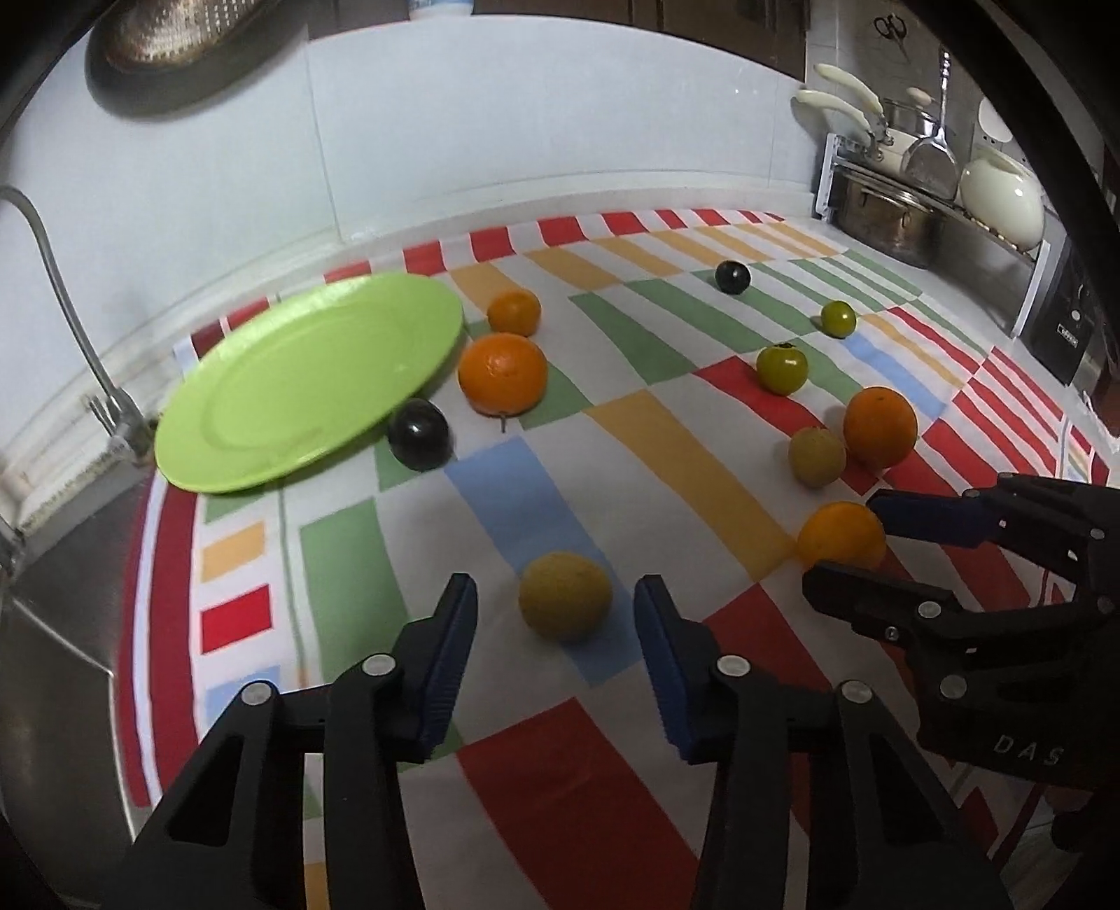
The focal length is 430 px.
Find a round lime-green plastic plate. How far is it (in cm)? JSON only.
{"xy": [309, 382], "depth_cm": 22.3}
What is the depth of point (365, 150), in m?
0.26
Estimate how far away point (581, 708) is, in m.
0.11
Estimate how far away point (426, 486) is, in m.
0.17
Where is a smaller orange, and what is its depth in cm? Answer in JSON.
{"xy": [515, 312], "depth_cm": 23.0}
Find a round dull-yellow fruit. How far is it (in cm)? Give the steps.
Location: (565, 596)
Opposite edges: (519, 594), (612, 600)
Size in the image = √((612 - 519)² + (600 - 594)²) = 93 px
True size ≈ 2.7 cm
Distance = focal length · true size / size in the image = 430 · 2.7 / 93 = 12.5 cm
